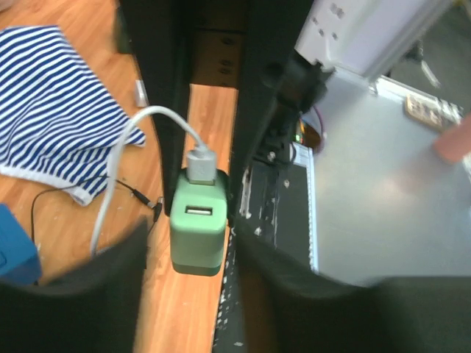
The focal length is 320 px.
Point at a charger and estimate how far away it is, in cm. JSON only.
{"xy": [199, 202], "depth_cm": 14.8}
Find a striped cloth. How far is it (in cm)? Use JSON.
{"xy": [21, 118], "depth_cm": 41.0}
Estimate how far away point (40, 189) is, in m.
0.38
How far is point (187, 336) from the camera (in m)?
0.34
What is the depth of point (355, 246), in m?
0.47
